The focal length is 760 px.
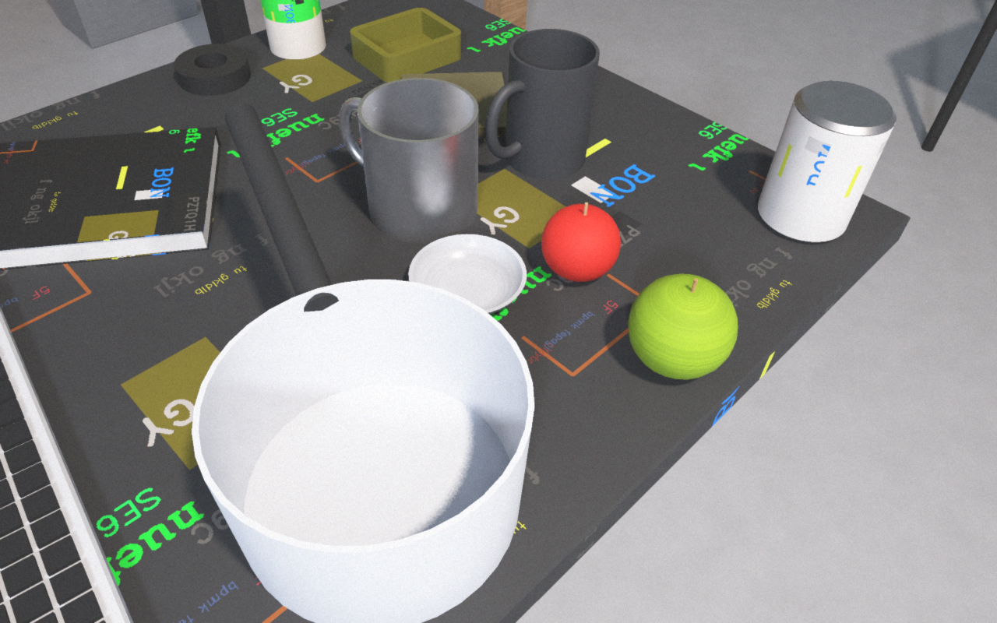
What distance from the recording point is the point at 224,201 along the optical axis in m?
0.639

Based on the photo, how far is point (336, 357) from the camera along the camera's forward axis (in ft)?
1.558

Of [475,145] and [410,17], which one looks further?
[410,17]

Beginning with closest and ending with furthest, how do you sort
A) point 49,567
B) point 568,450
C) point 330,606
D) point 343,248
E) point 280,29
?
point 330,606
point 49,567
point 568,450
point 343,248
point 280,29

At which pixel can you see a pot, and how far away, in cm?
[362,431], 47.7 cm

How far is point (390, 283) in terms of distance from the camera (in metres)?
0.441

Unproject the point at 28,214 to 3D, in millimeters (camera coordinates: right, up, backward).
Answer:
(-366, 76, -589)

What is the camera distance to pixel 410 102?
2.016ft

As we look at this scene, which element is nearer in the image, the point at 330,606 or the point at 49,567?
the point at 330,606

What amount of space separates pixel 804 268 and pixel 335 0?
2088mm

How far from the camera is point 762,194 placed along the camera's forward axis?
0.635 metres

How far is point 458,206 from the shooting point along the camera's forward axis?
0.598 m

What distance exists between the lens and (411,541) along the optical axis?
1.081 feet

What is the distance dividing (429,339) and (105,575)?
0.216 meters

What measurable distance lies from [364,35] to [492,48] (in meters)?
0.141

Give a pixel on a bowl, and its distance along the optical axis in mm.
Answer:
[471,269], 584 mm

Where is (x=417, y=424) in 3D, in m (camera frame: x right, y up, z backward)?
(-0.052, -0.072, -0.482)

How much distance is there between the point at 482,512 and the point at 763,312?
0.313 metres

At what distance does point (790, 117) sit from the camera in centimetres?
58.1
